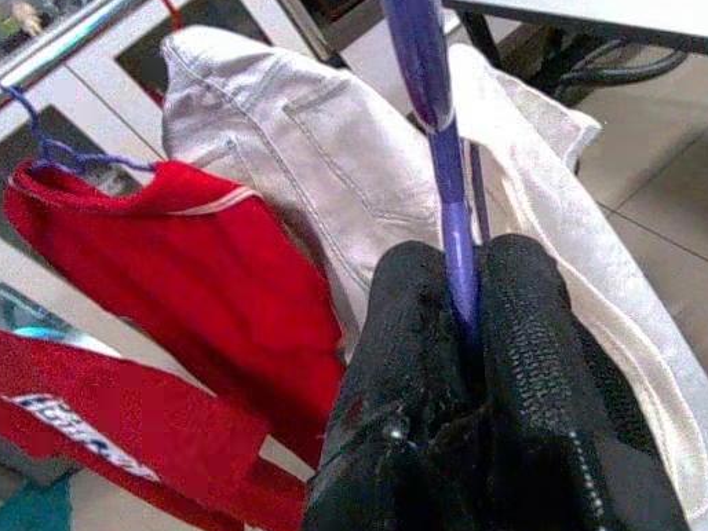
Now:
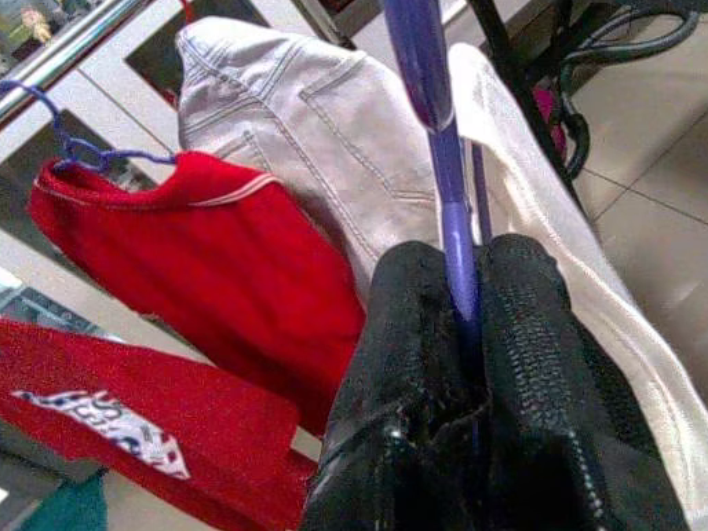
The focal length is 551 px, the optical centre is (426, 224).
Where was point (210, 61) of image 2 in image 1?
[194, 70]
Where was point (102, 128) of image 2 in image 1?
[87, 126]
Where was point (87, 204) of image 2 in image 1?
[61, 206]
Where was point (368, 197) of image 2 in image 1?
[348, 214]
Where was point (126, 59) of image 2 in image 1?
[115, 58]
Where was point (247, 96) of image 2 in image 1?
[230, 107]
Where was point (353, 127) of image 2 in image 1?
[335, 144]
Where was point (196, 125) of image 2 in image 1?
[179, 131]
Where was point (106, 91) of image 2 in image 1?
[94, 89]
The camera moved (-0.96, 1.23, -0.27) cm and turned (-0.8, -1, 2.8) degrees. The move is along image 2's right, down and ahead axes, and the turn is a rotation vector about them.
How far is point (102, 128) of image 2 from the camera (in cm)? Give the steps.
Match in image 1: (87, 126)
Lens distortion: small
With the camera's turn undone = (87, 126) rotated by (0.8, 1, -2.8) degrees = (95, 135)
Disparity in x = 95 − 102 = -7 px, too small to triangulate
Estimated depth ≈ 97.7 cm
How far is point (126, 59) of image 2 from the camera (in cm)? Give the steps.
Match in image 1: (115, 58)
Lens distortion: small
With the camera's turn undone = (115, 58) rotated by (0.8, 1, -2.8) degrees = (118, 66)
Disparity in x = 118 − 126 = -8 px, too small to triangulate
Estimated depth ≈ 97.5 cm
